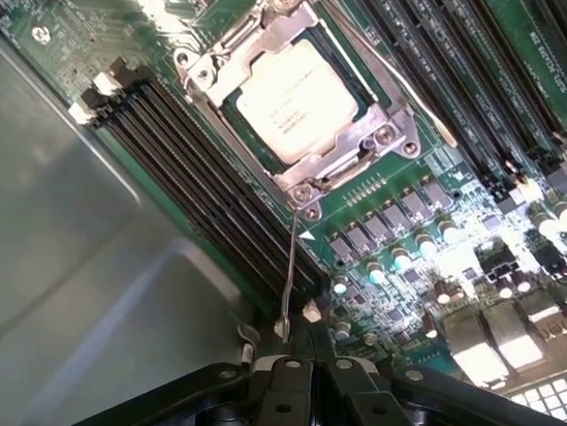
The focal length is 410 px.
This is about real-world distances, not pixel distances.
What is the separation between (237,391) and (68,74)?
0.172m

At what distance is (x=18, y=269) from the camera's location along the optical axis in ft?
0.448

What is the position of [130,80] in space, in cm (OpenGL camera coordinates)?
(-6.5, 5.7, -17.2)

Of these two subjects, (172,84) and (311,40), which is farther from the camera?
(172,84)

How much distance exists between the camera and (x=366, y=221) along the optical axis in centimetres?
19.5

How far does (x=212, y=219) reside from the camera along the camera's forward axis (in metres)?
0.212

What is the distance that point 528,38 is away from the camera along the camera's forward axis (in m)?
0.159

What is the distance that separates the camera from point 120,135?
197mm

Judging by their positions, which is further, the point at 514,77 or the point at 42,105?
the point at 42,105

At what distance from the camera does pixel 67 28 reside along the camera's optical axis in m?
0.184

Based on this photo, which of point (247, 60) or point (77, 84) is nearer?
point (247, 60)

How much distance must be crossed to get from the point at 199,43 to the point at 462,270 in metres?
0.165

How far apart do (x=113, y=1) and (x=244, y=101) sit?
0.073 metres

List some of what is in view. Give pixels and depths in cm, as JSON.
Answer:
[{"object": "cpu cover", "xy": [352, 153], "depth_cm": 18.0}, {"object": "grey case wall", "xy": [49, 226], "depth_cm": 15.6}]

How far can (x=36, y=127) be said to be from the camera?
18.0 cm

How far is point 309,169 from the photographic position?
0.186 meters

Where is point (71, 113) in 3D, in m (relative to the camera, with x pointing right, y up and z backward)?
(-0.096, 0.045, -0.181)

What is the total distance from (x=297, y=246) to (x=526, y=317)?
0.115 meters
